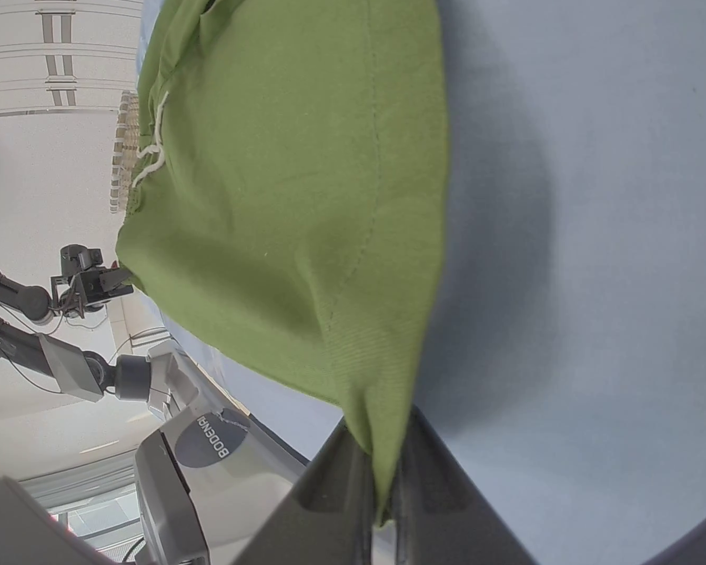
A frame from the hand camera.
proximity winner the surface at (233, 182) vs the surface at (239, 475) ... The surface at (233, 182)
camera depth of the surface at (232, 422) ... 23.6 cm
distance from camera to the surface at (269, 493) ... 16.6 cm
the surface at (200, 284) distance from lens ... 15.5 cm
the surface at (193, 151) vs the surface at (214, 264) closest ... The surface at (214, 264)
